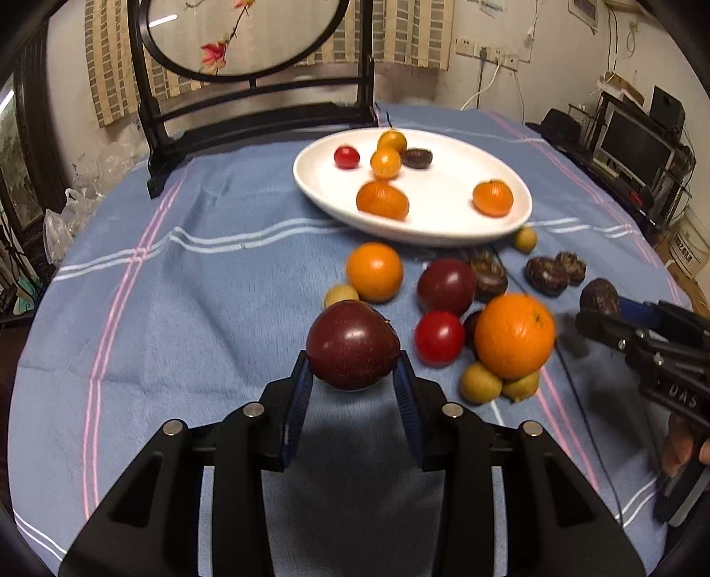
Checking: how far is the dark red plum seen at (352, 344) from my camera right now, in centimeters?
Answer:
9.7cm.
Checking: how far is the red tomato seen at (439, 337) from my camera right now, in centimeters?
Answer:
14.3cm.
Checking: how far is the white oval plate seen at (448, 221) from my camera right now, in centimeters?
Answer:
24.1cm.
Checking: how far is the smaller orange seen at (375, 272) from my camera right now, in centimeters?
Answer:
16.9cm.
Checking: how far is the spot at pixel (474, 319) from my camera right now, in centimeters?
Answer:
15.7cm.
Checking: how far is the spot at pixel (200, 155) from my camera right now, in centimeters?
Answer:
35.8cm.
